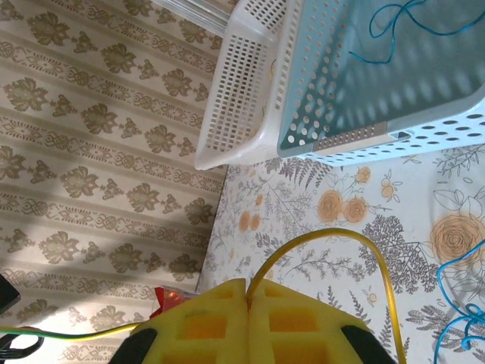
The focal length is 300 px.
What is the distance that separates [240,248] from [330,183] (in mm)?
232

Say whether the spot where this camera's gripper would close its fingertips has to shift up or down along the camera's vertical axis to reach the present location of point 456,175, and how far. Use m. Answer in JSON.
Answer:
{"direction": "up", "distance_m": 0.041}

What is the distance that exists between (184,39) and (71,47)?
245 millimetres

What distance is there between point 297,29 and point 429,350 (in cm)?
34.8

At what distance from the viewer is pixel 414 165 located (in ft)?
0.892

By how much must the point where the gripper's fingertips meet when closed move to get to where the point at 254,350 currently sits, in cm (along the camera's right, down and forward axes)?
(0.1, -0.3, -3.6)

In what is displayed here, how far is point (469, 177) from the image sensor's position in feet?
0.750

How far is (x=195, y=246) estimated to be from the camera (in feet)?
2.398

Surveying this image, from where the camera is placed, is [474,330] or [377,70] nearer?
[474,330]

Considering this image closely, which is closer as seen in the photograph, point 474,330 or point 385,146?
point 474,330

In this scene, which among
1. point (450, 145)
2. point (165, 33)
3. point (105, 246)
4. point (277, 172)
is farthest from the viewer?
point (165, 33)

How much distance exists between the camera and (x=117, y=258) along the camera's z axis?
2.151ft

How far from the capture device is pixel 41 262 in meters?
0.595

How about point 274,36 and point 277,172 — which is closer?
point 277,172

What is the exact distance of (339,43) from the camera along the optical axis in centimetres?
39.0

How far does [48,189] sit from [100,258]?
0.180 meters

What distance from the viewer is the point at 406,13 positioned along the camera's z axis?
1.064 feet

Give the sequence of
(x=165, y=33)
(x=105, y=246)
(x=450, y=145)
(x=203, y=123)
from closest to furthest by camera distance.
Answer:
(x=450, y=145)
(x=203, y=123)
(x=105, y=246)
(x=165, y=33)

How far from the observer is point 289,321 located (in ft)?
0.238

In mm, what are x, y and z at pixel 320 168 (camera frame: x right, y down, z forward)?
(100, -17, 390)

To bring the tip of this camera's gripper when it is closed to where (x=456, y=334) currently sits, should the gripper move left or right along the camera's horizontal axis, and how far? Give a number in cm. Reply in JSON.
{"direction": "right", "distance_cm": 15.0}

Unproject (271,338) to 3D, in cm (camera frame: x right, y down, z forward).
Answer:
(0.5, 3.2, 6.0)

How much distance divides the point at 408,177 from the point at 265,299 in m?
0.249

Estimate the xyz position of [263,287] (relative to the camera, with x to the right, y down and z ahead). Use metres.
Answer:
(0.005, 0.030, 0.084)

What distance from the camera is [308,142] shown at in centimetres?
35.1

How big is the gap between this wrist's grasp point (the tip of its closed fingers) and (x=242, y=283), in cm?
0.9

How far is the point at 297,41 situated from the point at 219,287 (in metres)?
0.345
